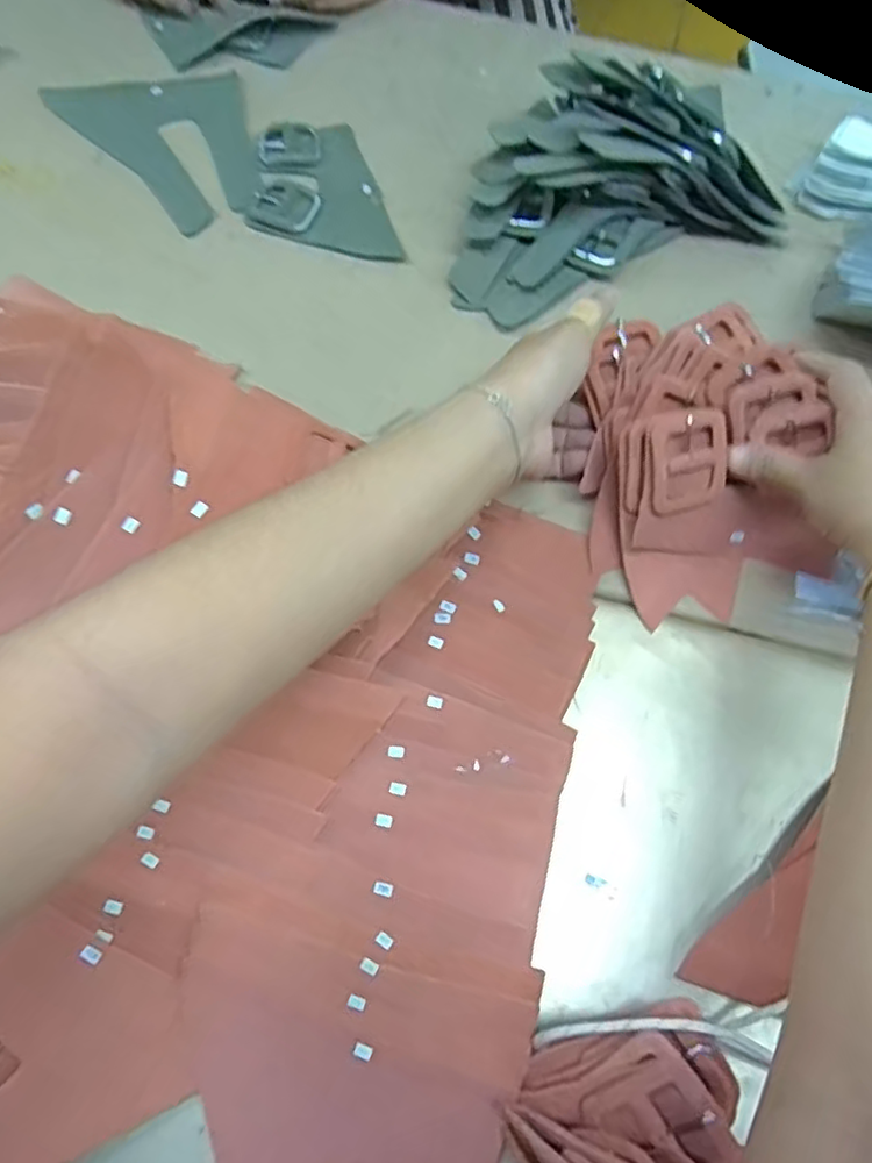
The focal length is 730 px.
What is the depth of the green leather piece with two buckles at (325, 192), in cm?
54.5
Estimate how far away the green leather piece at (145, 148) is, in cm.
57.2
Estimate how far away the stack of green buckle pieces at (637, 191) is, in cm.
51.1
